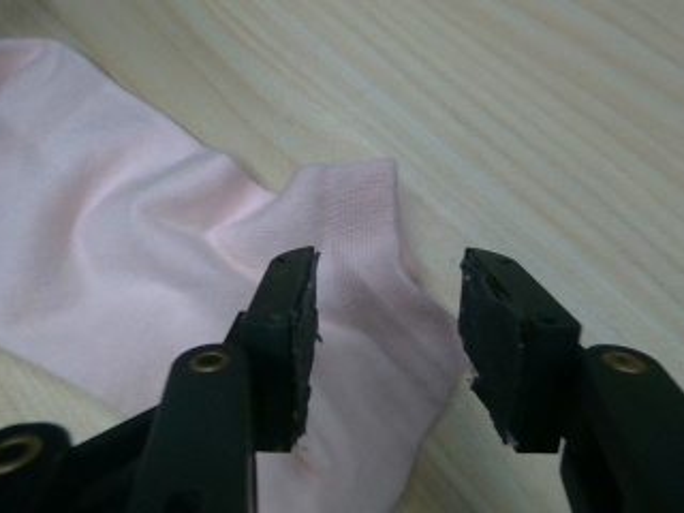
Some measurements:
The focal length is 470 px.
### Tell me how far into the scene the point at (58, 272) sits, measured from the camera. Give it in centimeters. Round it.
Its depth is about 13 centimeters.

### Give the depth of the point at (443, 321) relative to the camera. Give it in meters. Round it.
0.13 meters or so.

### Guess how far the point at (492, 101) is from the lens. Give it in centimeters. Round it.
It's about 15 centimeters away.

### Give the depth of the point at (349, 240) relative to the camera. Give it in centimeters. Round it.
Roughly 12 centimeters from the viewpoint.

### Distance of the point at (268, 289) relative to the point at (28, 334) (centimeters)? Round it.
Around 8 centimeters.

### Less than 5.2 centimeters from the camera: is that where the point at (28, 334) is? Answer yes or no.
No

